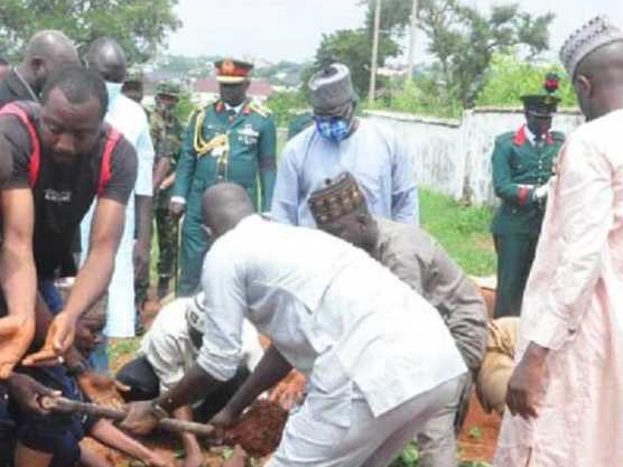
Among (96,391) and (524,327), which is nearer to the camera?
(524,327)

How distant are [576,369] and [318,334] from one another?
0.95 meters

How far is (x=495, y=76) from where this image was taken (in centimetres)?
2232

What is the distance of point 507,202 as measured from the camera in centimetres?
731

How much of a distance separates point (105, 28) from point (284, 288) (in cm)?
3861

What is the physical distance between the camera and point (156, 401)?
4.18 metres

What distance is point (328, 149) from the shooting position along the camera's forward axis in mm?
5699

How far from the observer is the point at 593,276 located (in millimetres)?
3529

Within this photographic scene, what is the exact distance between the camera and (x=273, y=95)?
42385 mm

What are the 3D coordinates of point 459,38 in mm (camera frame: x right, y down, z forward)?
(5324, -6994, 37011)

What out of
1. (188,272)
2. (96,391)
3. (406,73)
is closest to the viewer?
(96,391)

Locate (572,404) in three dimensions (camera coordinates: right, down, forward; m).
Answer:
(0.94, 0.62, 3.67)

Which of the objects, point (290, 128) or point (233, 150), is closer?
point (233, 150)

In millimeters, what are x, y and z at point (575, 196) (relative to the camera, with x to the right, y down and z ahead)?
(913, -127, 3552)

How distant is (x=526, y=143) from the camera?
7.46m

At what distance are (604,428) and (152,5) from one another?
41.4 meters

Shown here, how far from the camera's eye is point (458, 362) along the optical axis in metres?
3.61

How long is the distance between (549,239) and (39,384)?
1.94 m

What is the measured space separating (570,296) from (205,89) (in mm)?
61406

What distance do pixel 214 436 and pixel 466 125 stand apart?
13.6m

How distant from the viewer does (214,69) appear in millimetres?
8395

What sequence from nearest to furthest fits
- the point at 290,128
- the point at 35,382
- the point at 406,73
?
the point at 35,382 < the point at 290,128 < the point at 406,73

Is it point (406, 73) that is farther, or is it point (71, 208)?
point (406, 73)
